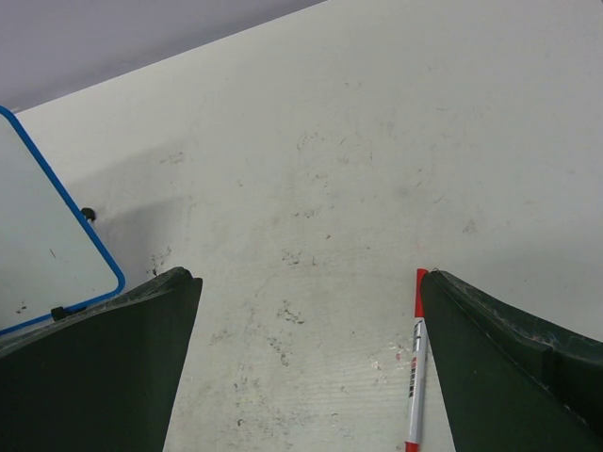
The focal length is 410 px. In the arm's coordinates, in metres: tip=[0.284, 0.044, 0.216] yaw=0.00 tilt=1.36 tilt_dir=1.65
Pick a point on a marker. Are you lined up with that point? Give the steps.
Marker: at (420, 364)
Spot straight below the gripper: (404, 362)
Error right in the image ≈ 0.013 m
Error up in the image ≈ -0.003 m
Image right, in the arm's axes = (cos(yaw), sin(yaw)) = (cos(0.00), sin(0.00)) = (1.000, 0.000)
Image up, in the arm's axes = (-sin(yaw), cos(yaw)) = (0.000, 1.000)
Move = error right · image right + error up · image up = 0.013 · (1.000, 0.000) + (-0.003) · (0.000, 1.000) = (0.013, -0.003) m
Goal = tip + move = (0.284, 0.044) + (0.013, -0.003) = (0.297, 0.041) m
Length of the move = √(0.013² + (-0.003)²) = 0.013 m
Lined up (within 0.02 m)? 0.013 < 0.02, so yes
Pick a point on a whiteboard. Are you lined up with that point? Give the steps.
Whiteboard: at (15, 259)
Spot straight below the gripper: (404, 362)
Error right in the image ≈ -0.379 m
Error up in the image ≈ 0.110 m
Image right, in the arm's axes = (cos(yaw), sin(yaw)) = (cos(0.00), sin(0.00)) = (1.000, 0.000)
Image up, in the arm's axes = (-sin(yaw), cos(yaw)) = (0.000, 1.000)
Move = error right · image right + error up · image up = -0.379 · (1.000, 0.000) + 0.110 · (0.000, 1.000) = (-0.379, 0.110) m
Goal = tip + move = (0.284, 0.044) + (-0.379, 0.110) = (-0.095, 0.154) m
Length of the move = √((-0.379)² + 0.110²) = 0.395 m
Lined up (within 0.02 m)? 0.395 ≥ 0.02, so no
